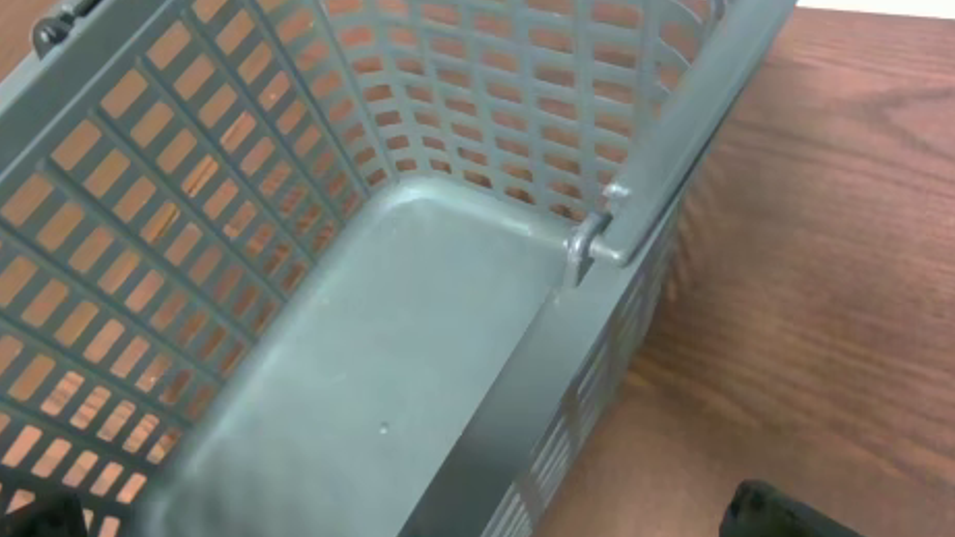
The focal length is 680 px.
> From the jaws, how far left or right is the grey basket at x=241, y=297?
11.2 cm to the left
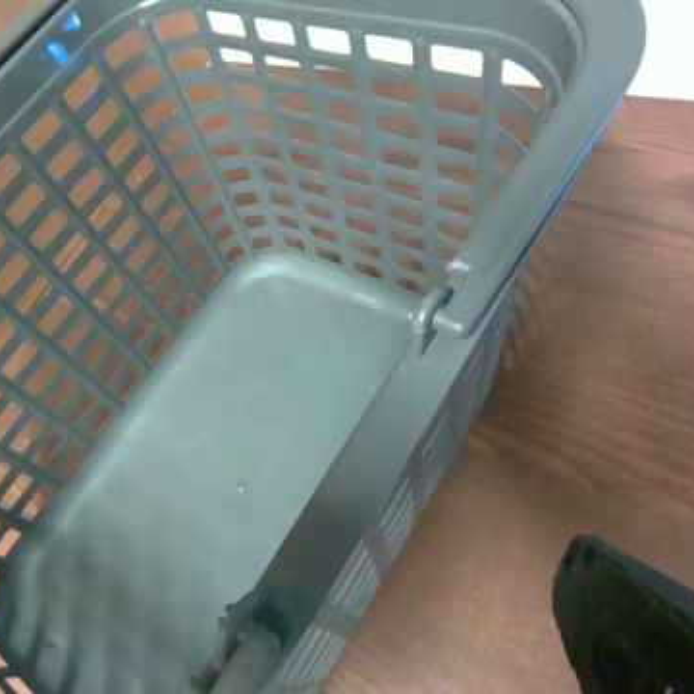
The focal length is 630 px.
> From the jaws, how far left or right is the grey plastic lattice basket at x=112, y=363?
10.5 cm to the left
